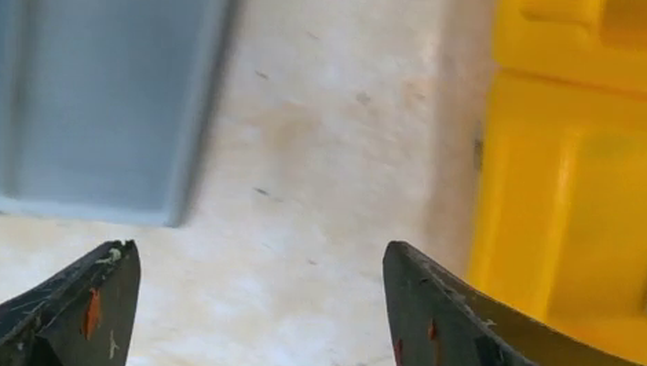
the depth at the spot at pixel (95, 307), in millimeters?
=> 113 millimeters from the camera.
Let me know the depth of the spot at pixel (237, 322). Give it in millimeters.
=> Estimated at 242 millimeters.
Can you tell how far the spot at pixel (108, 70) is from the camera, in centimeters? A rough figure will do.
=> Close to 19 centimeters.
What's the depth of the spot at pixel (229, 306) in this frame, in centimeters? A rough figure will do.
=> It's roughly 24 centimeters from the lens.
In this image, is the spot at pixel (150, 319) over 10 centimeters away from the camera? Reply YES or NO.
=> YES
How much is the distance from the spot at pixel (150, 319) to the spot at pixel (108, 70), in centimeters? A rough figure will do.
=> My estimate is 10 centimeters.
